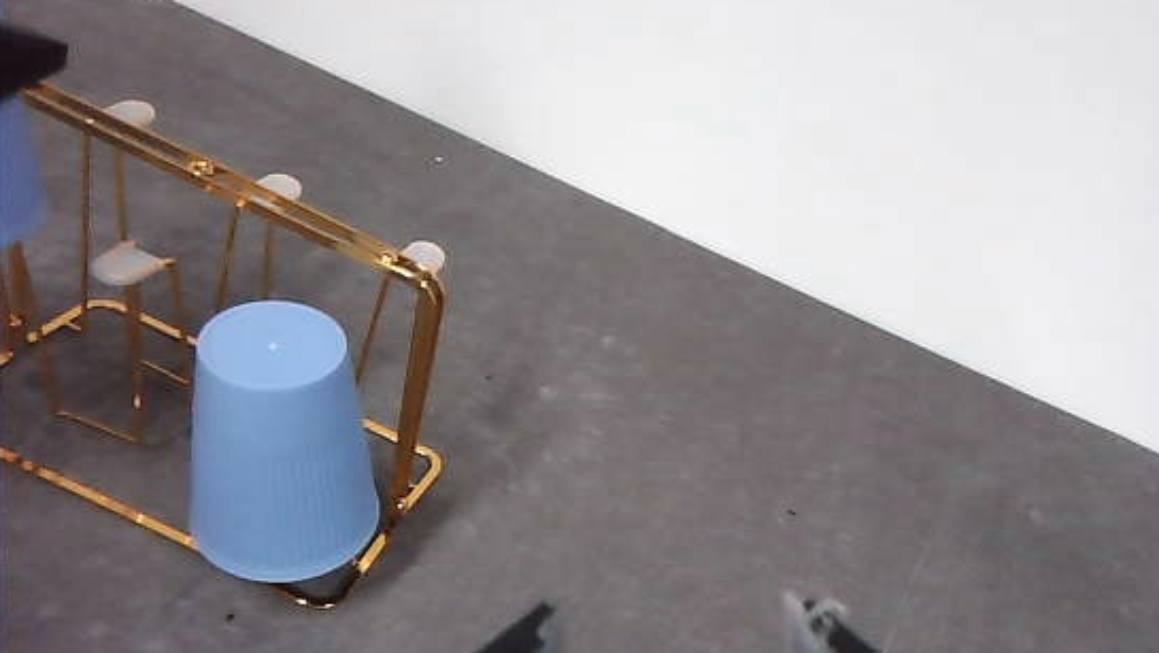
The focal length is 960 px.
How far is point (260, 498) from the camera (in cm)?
40.1
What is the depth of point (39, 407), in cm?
49.9
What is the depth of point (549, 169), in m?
0.85
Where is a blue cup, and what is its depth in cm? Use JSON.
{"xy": [281, 475], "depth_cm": 39.5}
